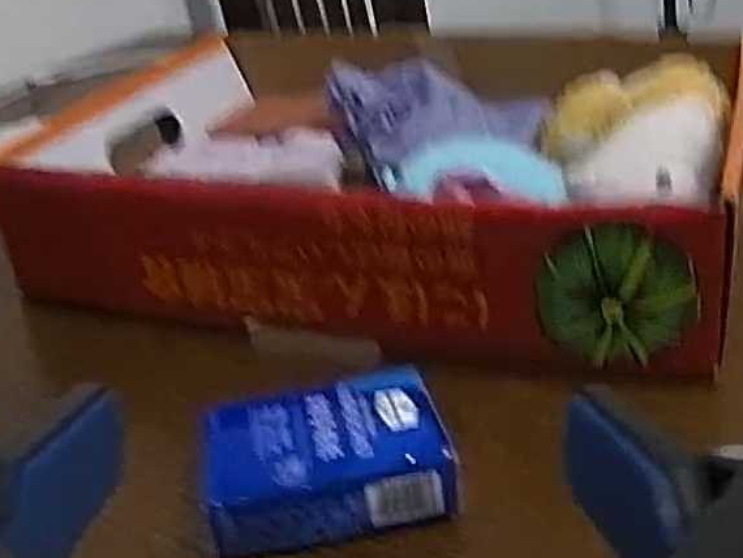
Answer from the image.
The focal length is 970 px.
Input: When adding a border on one side to centre the yellow-white plush, which side is left without a border, left or right?
Output: left
Input: If you spun the picture half a turn, which of the yellow-white plush or the blue pack would sit higher in the frame?
Output: the blue pack
Input: If the image is rotated 180 degrees, which side of the blue pack does the yellow-white plush end up on: right or left?
Output: left
Input: Someone ordered these by distance from the lens, farthest first: the blue pack, then the yellow-white plush. Is that correct or wrong?
Output: wrong
